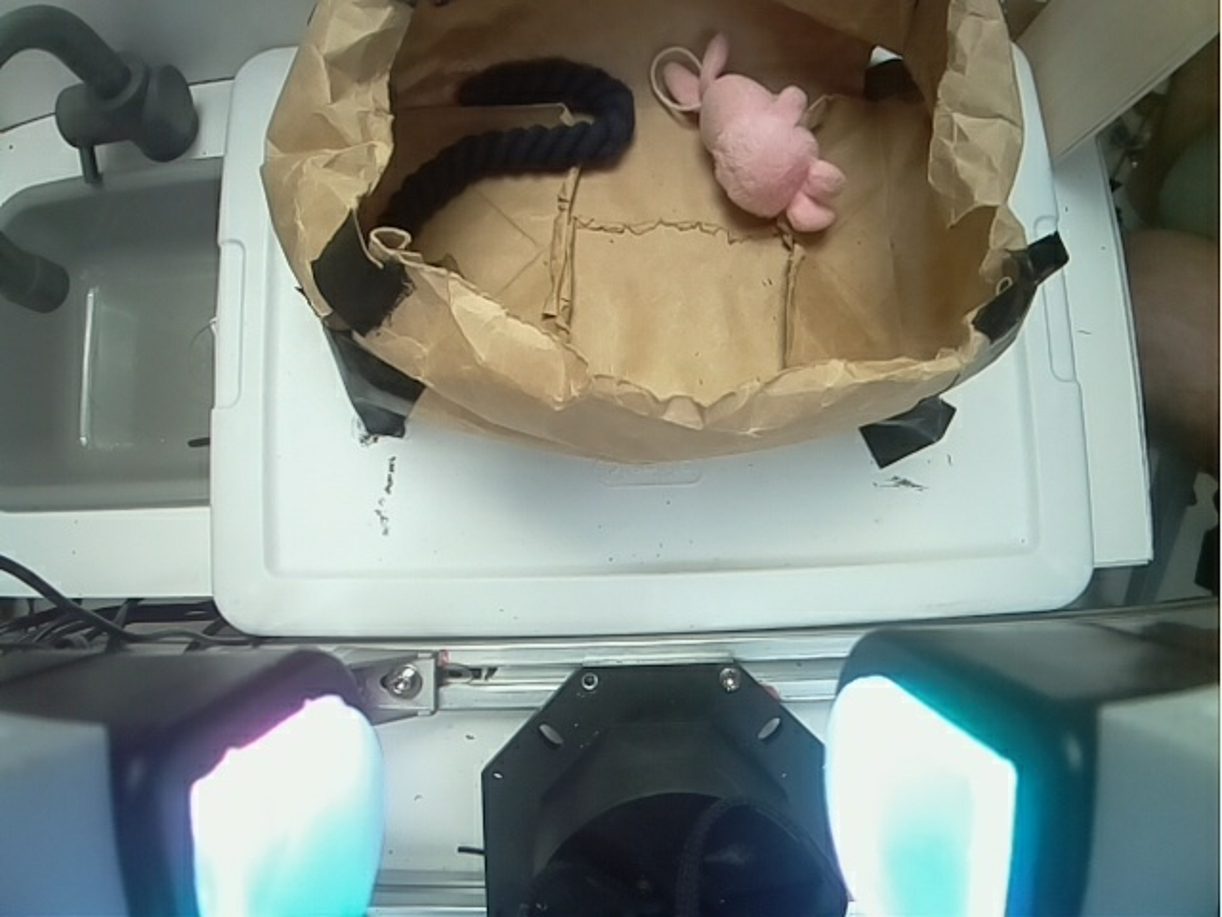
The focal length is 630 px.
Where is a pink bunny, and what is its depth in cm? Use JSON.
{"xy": [768, 151], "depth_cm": 25.9}
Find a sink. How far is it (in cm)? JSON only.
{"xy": [96, 365], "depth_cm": 33.5}
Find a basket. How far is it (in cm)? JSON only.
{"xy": [575, 383], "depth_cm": 16.1}
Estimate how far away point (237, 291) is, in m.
0.300
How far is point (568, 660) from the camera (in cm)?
28.0
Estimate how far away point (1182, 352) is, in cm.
33.6
